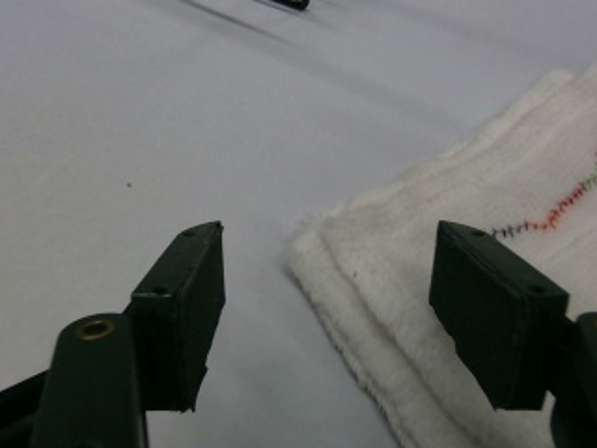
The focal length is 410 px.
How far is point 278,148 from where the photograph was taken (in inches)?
6.45

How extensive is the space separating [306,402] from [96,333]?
0.068 m

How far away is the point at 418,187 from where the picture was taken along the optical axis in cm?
14.9

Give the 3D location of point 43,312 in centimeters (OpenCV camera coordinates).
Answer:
(-8.4, 2.9, 13.2)

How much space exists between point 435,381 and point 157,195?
0.115 m

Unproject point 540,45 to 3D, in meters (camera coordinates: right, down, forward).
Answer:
(0.113, -0.083, 0.189)

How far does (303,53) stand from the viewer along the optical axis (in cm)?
19.7

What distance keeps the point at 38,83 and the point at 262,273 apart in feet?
0.517

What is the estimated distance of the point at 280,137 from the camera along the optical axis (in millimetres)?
167

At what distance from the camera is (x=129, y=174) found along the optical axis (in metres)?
0.161

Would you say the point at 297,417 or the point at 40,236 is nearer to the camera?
the point at 297,417

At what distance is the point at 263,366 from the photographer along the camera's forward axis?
11.9 centimetres

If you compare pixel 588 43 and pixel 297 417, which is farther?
pixel 588 43

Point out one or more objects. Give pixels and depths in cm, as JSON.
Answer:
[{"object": "folded white towel", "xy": [553, 215], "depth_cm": 14.0}]

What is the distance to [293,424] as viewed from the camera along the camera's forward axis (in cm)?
11.0

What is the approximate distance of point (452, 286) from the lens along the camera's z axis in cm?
8.7

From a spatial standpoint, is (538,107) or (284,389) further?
(538,107)

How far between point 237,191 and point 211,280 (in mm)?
69
